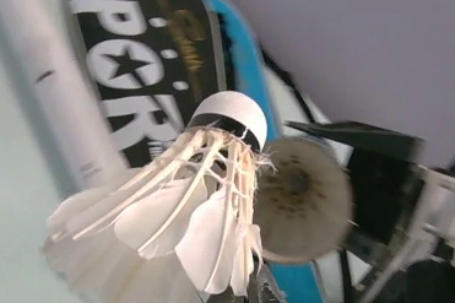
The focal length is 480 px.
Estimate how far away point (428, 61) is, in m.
0.796
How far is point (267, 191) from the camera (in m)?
0.257
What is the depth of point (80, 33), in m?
0.701
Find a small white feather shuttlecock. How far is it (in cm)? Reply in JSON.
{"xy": [149, 243], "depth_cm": 11.7}
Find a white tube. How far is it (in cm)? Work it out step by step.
Location: (68, 102)
Opposite edges: (28, 80), (73, 59)
Size in pixels = sqrt((73 - 28)^2 + (80 - 59)^2) = 50 px
Physical size ≈ 6.3 cm
Distance = focal length * physical size / size in pixels = 480 * 6.3 / 50 = 60.5 cm
